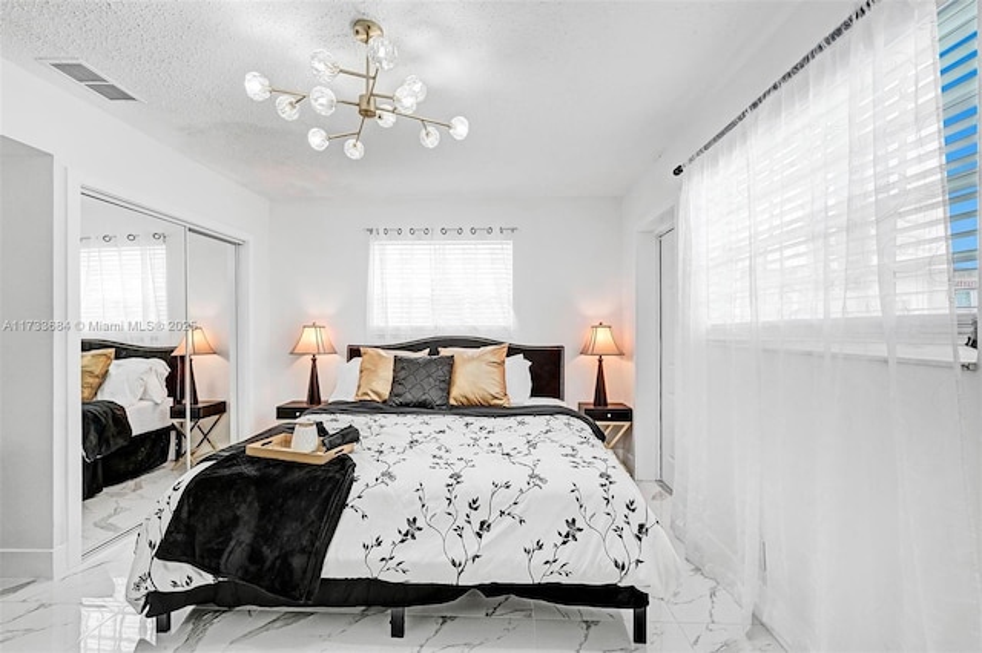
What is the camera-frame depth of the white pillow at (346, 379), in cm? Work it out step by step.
Edges: (354, 357), (346, 401)
True size across the view ≈ 35.7 cm
Size in pixels = √((354 − 346)² + (401 − 357)²) = 45 px
Focal length ≈ 530 px
Depth = focal length × true size / size in pixels = 530 × 35.7 / 45 = 420.5 cm
